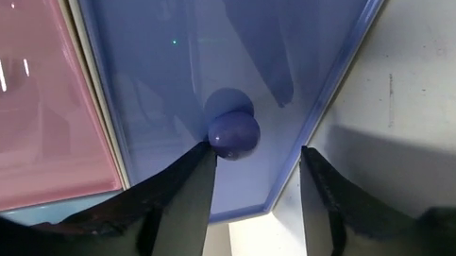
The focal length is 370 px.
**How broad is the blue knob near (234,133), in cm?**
1.8 cm

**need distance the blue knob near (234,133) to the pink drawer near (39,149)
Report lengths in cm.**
6.3 cm

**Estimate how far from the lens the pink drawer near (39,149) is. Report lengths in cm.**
11.7 cm

